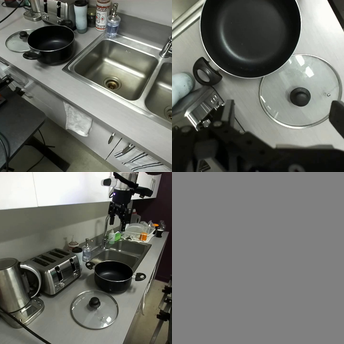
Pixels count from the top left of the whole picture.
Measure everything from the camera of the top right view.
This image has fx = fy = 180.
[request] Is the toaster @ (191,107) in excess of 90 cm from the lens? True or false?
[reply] false
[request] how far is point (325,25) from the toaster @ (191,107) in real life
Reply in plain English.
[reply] It comes to 43.5 cm.
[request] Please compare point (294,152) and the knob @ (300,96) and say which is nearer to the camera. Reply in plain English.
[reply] Point (294,152) sits closer.
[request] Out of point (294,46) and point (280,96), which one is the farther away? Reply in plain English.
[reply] Point (280,96) is the farther one.
